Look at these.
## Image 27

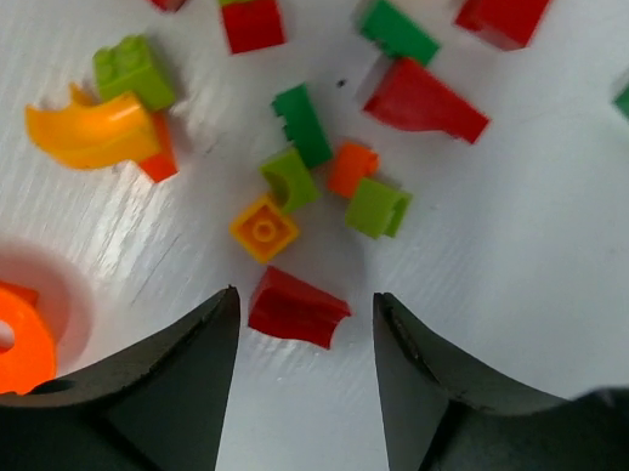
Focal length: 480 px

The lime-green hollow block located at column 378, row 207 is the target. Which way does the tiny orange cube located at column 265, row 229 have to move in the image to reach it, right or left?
right
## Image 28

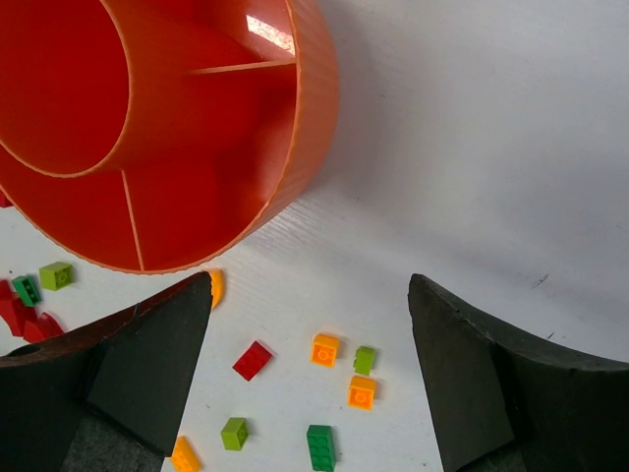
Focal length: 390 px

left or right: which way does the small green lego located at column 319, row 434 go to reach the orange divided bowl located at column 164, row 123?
left
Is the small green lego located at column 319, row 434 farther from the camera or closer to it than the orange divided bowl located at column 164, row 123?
farther
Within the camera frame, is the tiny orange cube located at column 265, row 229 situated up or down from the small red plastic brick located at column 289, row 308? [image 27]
up
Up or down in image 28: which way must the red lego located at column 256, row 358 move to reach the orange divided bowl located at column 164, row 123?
up
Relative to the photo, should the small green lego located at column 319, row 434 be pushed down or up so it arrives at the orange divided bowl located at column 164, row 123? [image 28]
up
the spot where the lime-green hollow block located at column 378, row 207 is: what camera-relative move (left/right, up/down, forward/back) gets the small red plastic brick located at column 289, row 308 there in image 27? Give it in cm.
right 2.7 centimeters; up 3.2 centimeters; back 1.1 centimeters
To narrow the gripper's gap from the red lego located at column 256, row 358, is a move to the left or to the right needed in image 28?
left
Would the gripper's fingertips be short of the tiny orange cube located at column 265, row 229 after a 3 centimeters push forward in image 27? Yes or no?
no
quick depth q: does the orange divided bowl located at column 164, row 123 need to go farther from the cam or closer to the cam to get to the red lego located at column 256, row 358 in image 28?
farther
